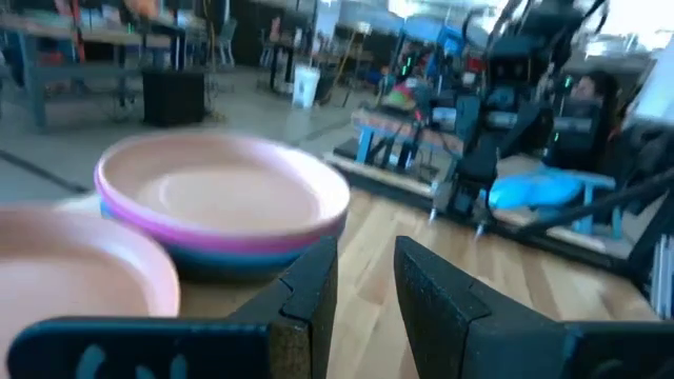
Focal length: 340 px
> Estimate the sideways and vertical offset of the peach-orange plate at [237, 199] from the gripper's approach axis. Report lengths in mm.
It's 100 mm to the left and 53 mm down in the gripper's frame.
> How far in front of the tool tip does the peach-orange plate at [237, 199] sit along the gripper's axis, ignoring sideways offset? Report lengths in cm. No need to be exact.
18 cm ahead.
